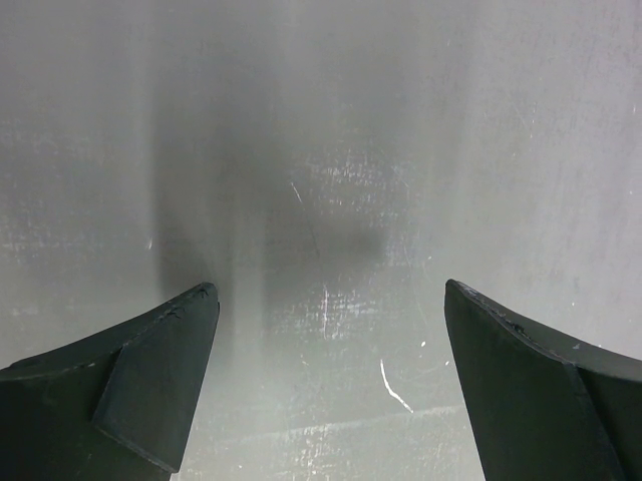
* **the spot at pixel (162, 373) camera distance:** 10.2 cm
* **distance from camera to the spot at pixel (36, 191):** 12.4 cm
* **the spot at pixel (58, 288) farther than the spot at pixel (608, 404) by:** 7.3 cm
* **dist the spot at pixel (162, 373) to the bare dark mat at (331, 200):** 8.8 cm
* **estimated depth of the bare dark mat at (331, 200):** 15.8 cm
